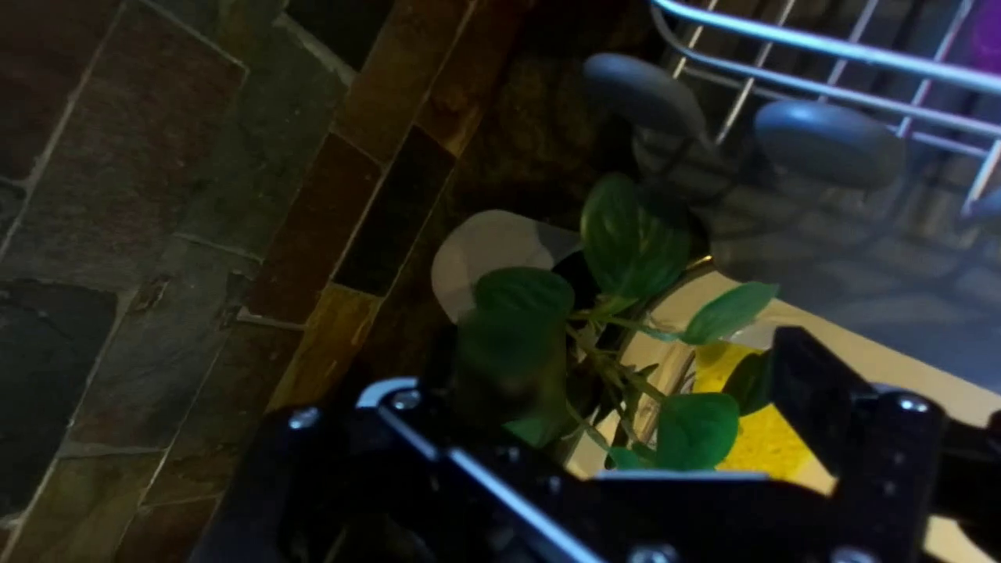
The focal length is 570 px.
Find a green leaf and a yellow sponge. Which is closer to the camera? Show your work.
Green leaf: pixel (728, 313), depth ≈ 19.2 cm
Yellow sponge: pixel (769, 450), depth ≈ 30.5 cm
Depths: 19.2 < 30.5
Closer to the camera: green leaf
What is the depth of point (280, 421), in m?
0.107
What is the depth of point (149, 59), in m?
0.198
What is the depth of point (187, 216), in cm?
23.2
